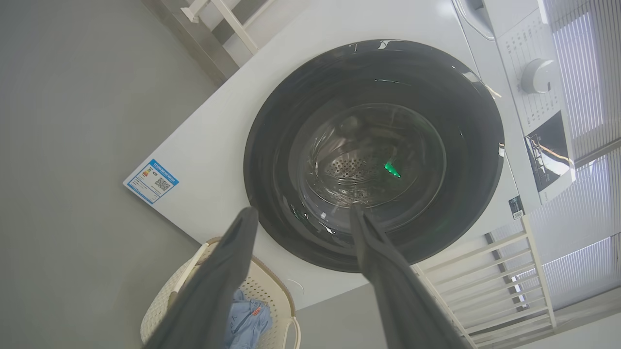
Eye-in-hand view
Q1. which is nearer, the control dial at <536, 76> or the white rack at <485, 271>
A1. The control dial is nearer the lens.

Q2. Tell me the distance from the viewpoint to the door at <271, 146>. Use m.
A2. 0.430 m from the camera.

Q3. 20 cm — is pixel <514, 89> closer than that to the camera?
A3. no

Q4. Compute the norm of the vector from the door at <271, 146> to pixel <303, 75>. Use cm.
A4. Best guess: 13.2 cm.

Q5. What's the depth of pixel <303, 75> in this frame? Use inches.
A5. 14.4 in or so.

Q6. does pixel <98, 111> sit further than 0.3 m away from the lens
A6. yes

